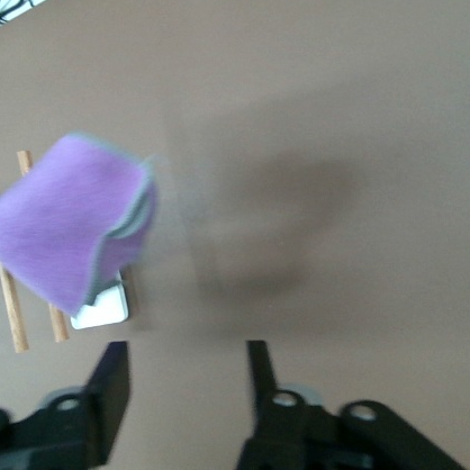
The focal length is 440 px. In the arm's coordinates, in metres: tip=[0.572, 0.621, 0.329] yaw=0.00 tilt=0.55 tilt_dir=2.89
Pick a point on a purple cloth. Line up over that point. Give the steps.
Purple cloth: at (72, 222)
Going straight down, the gripper lands at: (365, 261)
Error right in the picture ≈ -0.092 m
Error up in the picture ≈ 0.051 m
Picture right, in the arm's axes = (cos(yaw), sin(yaw)) = (cos(0.00), sin(0.00)) = (1.000, 0.000)
Picture up, in the arm's axes = (-sin(yaw), cos(yaw)) = (0.000, 1.000)
Move = error right * picture right + error up * picture up = -0.092 * (1.000, 0.000) + 0.051 * (0.000, 1.000) = (-0.092, 0.051) m
Target = tip + move = (0.572, 0.621) + (-0.092, 0.051) = (0.480, 0.672) m
Distance to move = sqrt((-0.092)^2 + 0.051^2) = 0.105 m
Lined up to begin with (within 0.02 m)? 0.105 >= 0.02, so no
